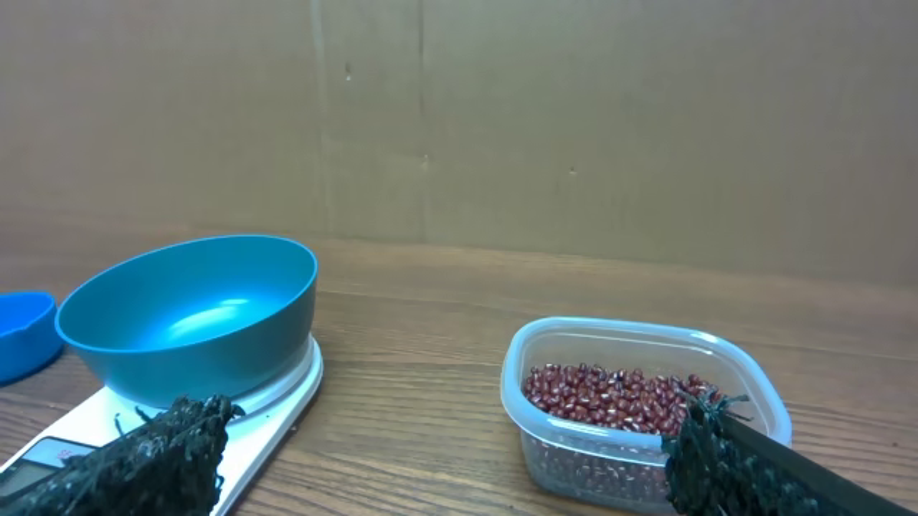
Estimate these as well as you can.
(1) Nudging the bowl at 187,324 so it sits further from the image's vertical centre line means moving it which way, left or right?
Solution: left
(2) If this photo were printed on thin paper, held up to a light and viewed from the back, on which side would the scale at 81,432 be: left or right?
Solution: right
